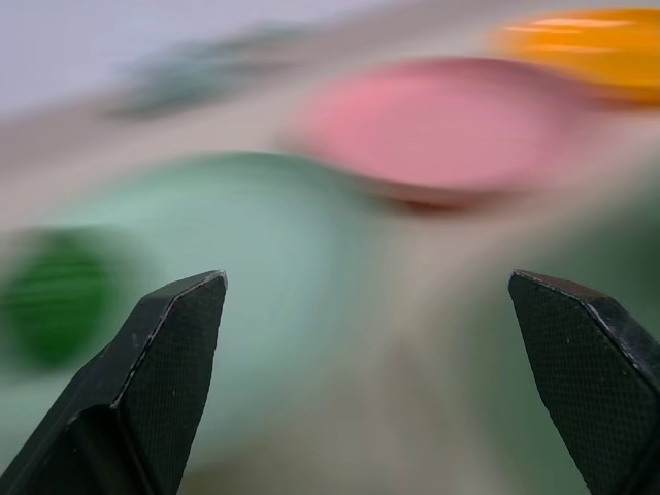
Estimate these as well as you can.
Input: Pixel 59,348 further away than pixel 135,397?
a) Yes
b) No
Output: a
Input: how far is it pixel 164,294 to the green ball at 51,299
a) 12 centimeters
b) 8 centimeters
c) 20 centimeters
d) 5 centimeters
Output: a
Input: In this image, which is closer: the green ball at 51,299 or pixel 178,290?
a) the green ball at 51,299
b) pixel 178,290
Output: b
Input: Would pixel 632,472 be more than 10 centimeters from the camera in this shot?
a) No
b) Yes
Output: a
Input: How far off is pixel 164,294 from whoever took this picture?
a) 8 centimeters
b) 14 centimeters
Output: a
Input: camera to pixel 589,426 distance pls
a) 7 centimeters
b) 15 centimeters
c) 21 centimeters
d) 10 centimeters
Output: a
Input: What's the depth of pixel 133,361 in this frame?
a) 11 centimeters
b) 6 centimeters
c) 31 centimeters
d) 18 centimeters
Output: b
